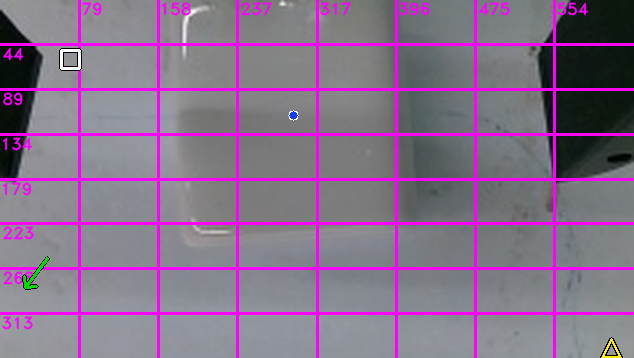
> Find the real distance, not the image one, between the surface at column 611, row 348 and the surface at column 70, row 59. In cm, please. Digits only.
14.5
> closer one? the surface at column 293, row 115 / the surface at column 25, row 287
surface at column 293, row 115
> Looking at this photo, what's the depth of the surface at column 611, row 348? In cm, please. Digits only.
12.7
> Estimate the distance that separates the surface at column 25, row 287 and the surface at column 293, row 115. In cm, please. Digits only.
8.4
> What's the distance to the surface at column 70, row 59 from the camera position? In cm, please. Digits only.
14.4
